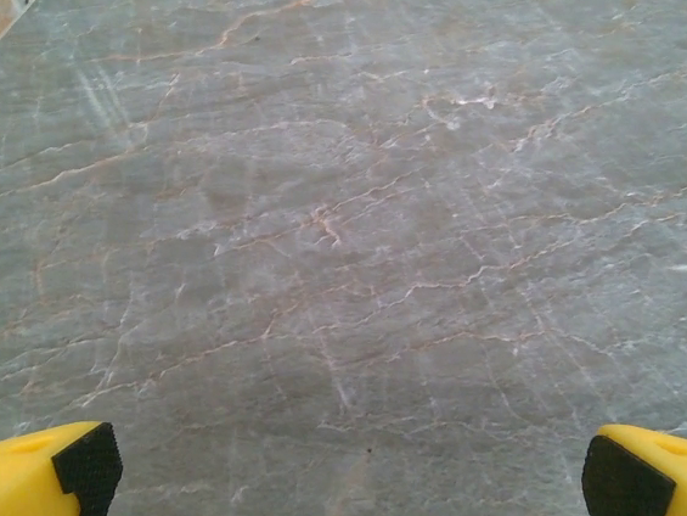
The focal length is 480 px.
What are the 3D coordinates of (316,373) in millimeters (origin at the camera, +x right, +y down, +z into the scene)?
(-9, 39, 161)

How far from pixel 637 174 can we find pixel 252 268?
0.17 metres

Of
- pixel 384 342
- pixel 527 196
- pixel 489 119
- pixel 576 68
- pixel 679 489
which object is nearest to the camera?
pixel 679 489

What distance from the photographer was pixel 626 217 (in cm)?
19.2

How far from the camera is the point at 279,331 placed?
0.561 ft

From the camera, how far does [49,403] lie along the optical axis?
0.16 metres

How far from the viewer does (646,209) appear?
0.19 metres

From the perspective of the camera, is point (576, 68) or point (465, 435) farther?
point (576, 68)

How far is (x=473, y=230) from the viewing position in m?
0.19

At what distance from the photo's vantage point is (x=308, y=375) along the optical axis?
161 millimetres

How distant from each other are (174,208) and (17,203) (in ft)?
0.25

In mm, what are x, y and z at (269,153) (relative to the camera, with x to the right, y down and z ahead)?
(-35, -49, 227)

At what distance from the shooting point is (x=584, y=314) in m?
0.17

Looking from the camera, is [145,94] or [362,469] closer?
[362,469]

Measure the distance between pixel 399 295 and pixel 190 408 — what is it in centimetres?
8.2

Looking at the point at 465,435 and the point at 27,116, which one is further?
the point at 27,116

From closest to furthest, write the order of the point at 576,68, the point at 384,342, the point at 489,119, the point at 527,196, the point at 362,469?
the point at 362,469 < the point at 384,342 < the point at 527,196 < the point at 489,119 < the point at 576,68

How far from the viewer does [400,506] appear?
13.5cm

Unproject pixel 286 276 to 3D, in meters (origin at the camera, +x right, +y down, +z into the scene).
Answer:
(-0.022, 0.007, 0.185)

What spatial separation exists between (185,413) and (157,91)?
184 millimetres

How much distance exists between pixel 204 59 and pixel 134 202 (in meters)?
0.11

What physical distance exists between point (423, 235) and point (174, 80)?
0.564 ft

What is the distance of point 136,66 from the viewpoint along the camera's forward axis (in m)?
0.28
